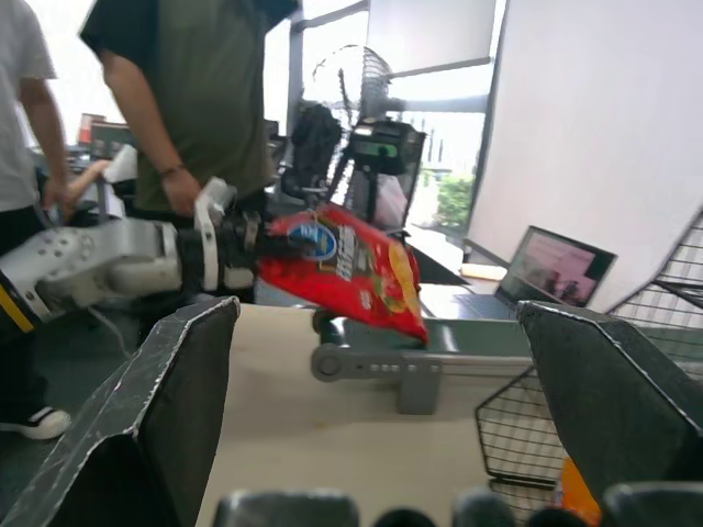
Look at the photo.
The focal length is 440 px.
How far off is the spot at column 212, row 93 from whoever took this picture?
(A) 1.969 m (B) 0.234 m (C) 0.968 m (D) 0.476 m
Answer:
C
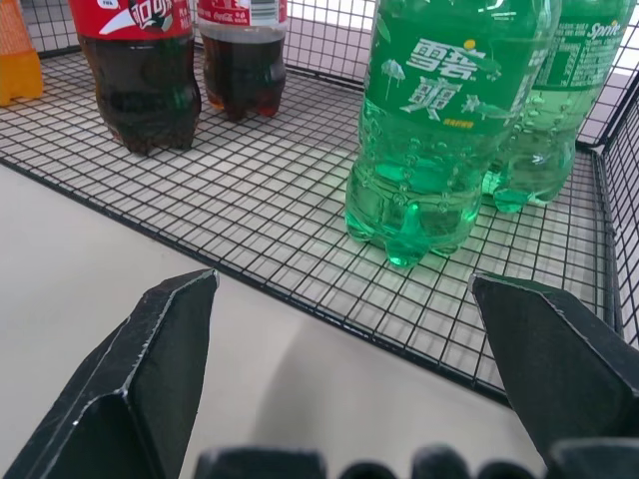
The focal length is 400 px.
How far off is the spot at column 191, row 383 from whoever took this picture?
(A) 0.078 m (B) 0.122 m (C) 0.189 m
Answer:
A
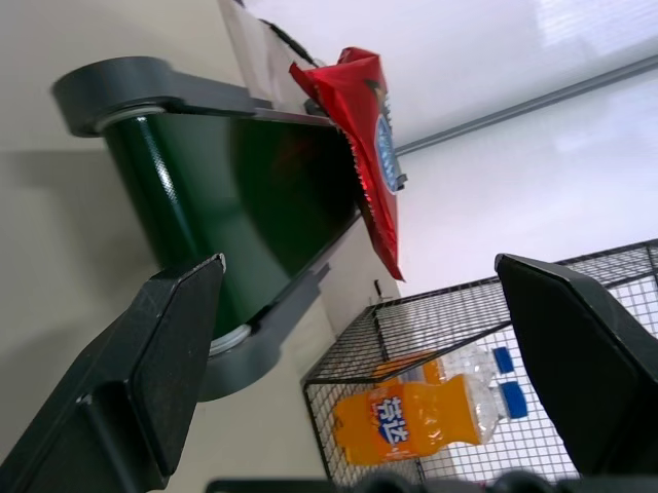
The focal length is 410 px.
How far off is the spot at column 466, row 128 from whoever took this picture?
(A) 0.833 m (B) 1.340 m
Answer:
A
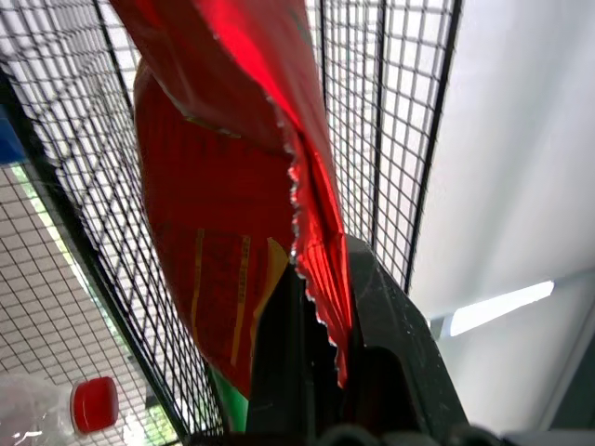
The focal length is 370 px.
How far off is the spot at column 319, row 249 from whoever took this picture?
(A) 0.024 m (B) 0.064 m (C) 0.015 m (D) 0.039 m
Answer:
B
